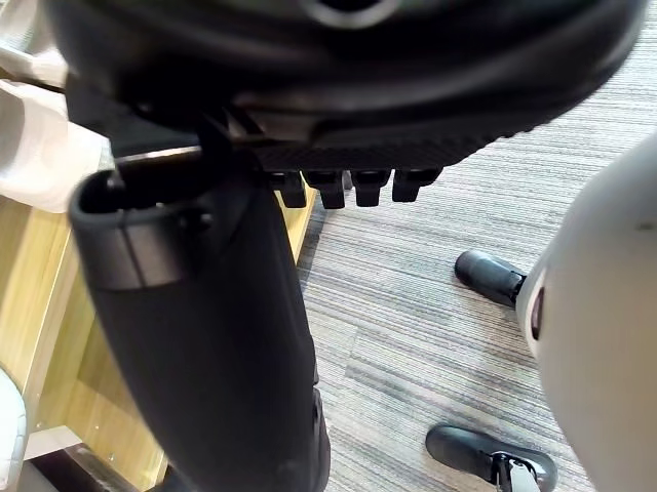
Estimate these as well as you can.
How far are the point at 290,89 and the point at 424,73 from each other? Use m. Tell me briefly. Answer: It's about 0.019 meters.
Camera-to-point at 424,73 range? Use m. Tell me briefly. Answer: 0.042 meters.
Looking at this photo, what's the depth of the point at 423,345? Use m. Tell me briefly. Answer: 0.577 meters from the camera.
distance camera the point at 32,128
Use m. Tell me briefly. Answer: Somewhere near 0.243 meters.
